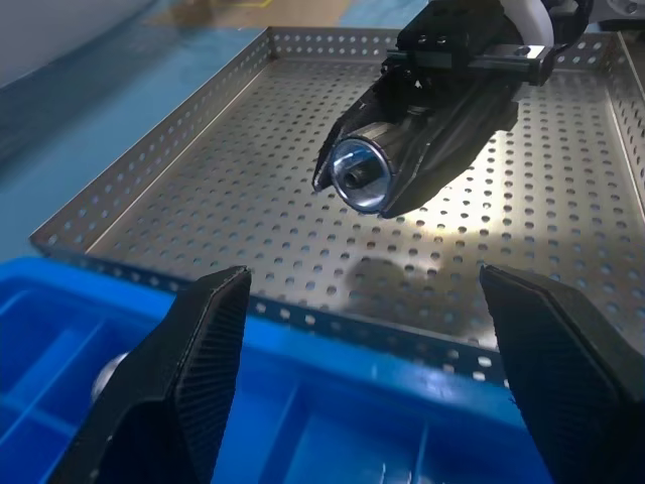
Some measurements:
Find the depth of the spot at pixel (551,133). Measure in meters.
0.348m

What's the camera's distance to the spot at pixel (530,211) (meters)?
0.291m

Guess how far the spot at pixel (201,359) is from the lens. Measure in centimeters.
6.9cm

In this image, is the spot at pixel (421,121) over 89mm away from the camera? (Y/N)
Y

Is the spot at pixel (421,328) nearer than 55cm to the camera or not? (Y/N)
Y

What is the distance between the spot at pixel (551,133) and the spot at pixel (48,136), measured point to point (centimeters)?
53.2cm

